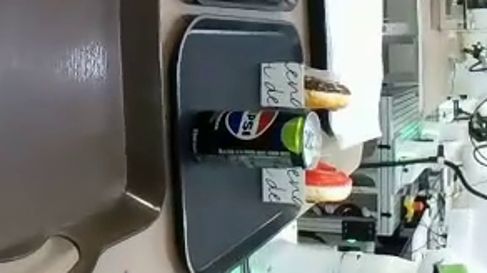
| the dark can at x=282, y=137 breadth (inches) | 2.0 |
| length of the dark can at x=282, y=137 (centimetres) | 11.7 |
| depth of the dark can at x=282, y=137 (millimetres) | 510 |
